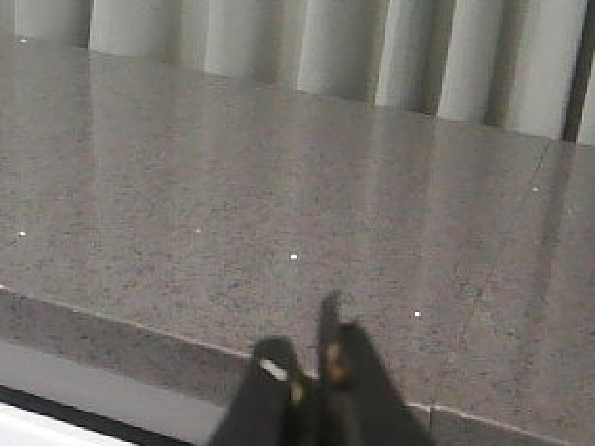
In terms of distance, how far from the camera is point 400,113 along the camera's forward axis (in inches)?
45.87

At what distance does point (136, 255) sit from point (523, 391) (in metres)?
0.304

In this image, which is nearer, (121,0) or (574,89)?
(574,89)

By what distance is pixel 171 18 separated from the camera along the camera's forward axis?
1.314 metres

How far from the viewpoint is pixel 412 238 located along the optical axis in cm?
80.7

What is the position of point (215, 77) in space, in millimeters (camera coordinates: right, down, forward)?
(-110, -193, 1242)

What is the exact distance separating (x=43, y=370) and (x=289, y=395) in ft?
2.048

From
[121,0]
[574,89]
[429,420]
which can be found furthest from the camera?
[121,0]

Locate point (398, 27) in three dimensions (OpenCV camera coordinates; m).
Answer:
(0.126, -0.243, 1.157)

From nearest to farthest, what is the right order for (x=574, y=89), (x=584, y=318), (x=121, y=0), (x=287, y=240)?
(x=584, y=318)
(x=287, y=240)
(x=574, y=89)
(x=121, y=0)

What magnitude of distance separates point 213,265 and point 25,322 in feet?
0.467

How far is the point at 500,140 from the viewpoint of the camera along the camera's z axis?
1103 mm

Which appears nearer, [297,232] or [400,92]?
[297,232]

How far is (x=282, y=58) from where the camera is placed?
1267 mm

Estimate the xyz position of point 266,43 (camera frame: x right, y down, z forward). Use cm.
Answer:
(-4.2, -24.4, 126.4)

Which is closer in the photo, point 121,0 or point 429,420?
point 429,420

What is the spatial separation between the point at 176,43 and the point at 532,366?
0.845 m

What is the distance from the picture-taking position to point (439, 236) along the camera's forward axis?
0.817 m

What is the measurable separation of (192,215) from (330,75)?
473mm

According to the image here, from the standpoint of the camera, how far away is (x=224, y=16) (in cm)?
123.6

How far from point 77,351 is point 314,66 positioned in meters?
0.650

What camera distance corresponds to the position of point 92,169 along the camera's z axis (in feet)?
2.905

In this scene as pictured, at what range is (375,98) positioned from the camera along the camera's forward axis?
121.1 centimetres
